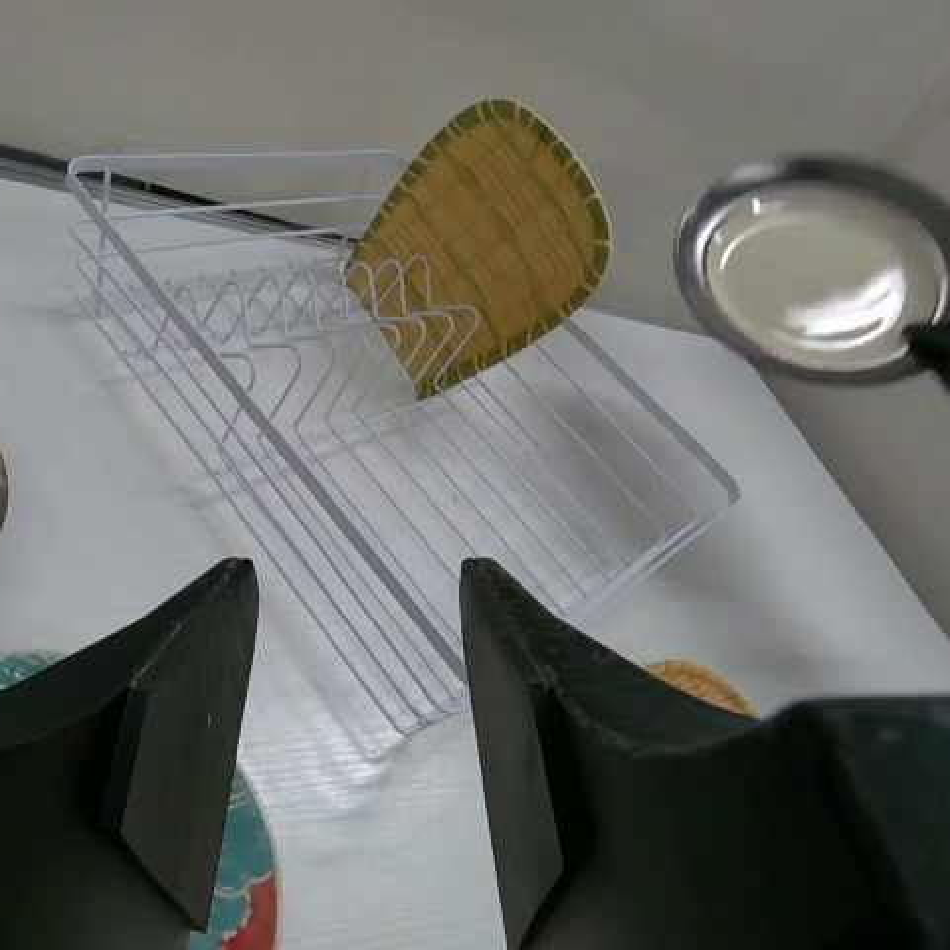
Estimate the tan woven plate at 491,226's real width, not how big it looks in the image. Use millimeters. A rough figure will do. Digits only. -> 201
Which is closer: the rack, the red-and-teal plate at 246,891? -> red-and-teal plate
what depth is the tan woven plate at 491,226 at
Use millimeters. A rough figure will do. Digits only. -> 573
Taking depth into account, what's the distance between the red-and-teal plate at 246,891 and the tan woven plate at 491,226? Use millimeters. A rough figure will do. Digits only. -> 461
